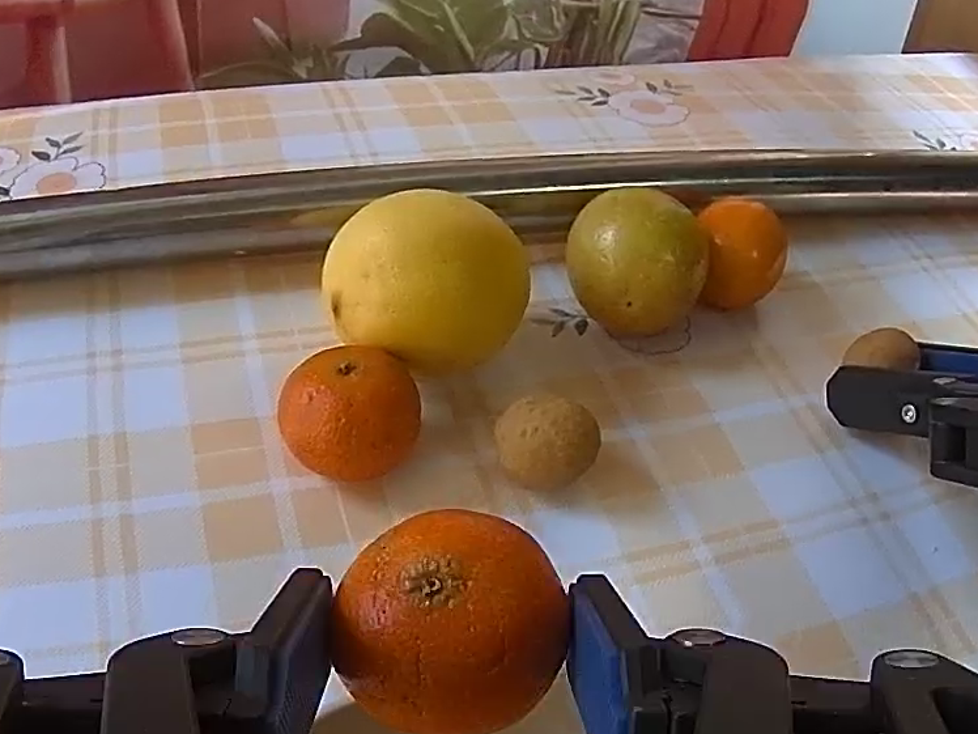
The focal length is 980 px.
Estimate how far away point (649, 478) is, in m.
0.274
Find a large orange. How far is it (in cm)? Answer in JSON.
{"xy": [450, 619], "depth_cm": 12.3}
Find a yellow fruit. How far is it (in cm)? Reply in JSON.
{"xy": [421, 276], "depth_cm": 26.5}
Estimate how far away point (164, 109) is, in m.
0.419
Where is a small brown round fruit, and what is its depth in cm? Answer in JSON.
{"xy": [544, 436], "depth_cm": 25.3}
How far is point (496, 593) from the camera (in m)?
0.126
